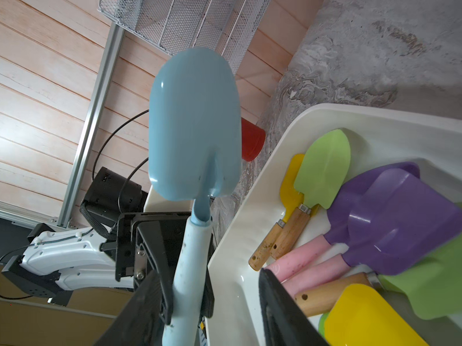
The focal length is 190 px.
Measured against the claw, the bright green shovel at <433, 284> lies right.
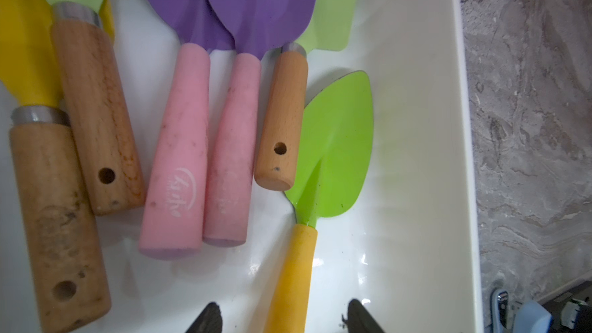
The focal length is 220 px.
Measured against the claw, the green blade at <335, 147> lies right.
